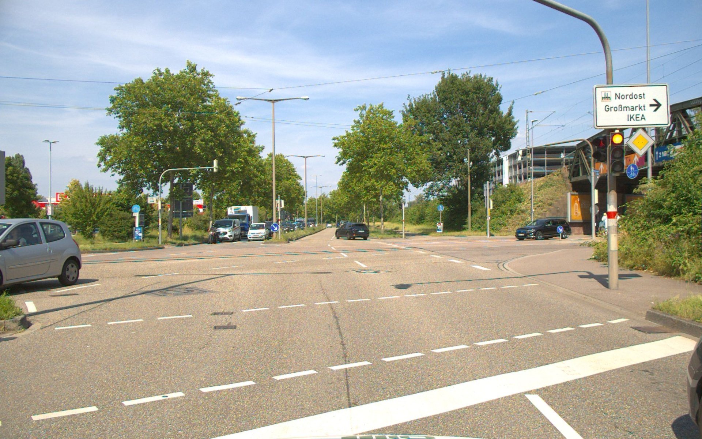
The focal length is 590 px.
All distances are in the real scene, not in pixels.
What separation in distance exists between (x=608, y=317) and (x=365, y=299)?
13.7 feet

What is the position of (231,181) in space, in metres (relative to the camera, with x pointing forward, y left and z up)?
(66.46, 14.13, 3.74)

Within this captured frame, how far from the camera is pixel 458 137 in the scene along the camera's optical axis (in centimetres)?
6296

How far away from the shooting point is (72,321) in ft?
28.7

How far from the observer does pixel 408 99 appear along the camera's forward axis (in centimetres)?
7045

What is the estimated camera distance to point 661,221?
59.7 ft

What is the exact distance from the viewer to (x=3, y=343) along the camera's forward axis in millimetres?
7293

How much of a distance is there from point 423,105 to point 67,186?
4079cm

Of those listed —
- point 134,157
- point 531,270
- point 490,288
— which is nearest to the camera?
point 490,288

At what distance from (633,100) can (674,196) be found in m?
5.37

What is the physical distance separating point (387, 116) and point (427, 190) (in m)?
10.7

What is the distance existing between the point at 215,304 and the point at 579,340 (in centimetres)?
608

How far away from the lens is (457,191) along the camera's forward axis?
2640 inches

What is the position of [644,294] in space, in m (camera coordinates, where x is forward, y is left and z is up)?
(11.53, -5.63, -1.46)

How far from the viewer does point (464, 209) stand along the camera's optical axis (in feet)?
222

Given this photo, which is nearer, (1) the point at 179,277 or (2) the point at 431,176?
(1) the point at 179,277

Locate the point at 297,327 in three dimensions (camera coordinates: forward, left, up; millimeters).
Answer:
(8302, 839, -1488)

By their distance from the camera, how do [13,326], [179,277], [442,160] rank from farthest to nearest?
[442,160], [179,277], [13,326]

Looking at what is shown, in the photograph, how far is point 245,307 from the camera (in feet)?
33.1

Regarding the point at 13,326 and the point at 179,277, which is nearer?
the point at 13,326

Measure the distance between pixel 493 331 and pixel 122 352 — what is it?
4.68 metres

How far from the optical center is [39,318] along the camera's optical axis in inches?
349
